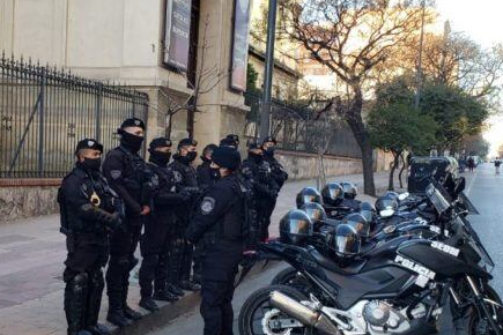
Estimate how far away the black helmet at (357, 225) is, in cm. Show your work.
Opposite edges: (347, 215), (369, 235)
Physical span ≈ 29.0 cm
Span in pixels = √((369 - 347)² + (235 - 215)²) = 30 px
Focal length ≈ 700 px
Distance = focal length × physical span / span in pixels = 700 × 29.0 / 30 = 676.7 cm
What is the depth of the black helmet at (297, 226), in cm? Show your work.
Opposite edges: (296, 209), (296, 244)
Physical span ≈ 31.0 cm
Span in pixels = 244 - 209 = 35 px
Distance = focal length × physical span / span in pixels = 700 × 31.0 / 35 = 620.0 cm
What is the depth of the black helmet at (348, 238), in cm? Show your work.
Opposite edges: (346, 223), (346, 257)
Physical span ≈ 29.4 cm
Span in pixels = 257 - 223 = 34 px
Distance = focal length × physical span / span in pixels = 700 × 29.4 / 34 = 605.3 cm
